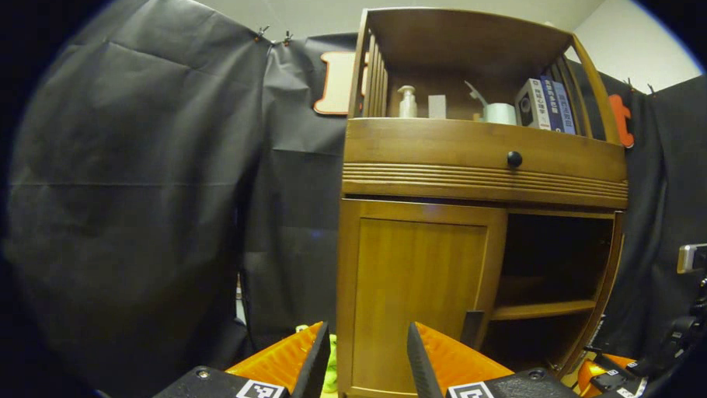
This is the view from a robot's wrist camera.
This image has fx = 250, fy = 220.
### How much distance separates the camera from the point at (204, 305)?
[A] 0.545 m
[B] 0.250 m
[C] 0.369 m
[A] 0.545 m

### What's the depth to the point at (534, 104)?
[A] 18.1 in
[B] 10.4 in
[A] 18.1 in

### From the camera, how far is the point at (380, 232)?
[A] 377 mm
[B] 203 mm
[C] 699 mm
[A] 377 mm

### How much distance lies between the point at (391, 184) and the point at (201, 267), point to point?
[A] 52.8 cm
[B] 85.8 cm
[A] 52.8 cm

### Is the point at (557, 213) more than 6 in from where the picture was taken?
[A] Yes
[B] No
[A] Yes

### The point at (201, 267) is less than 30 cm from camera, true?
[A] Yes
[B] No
[B] No

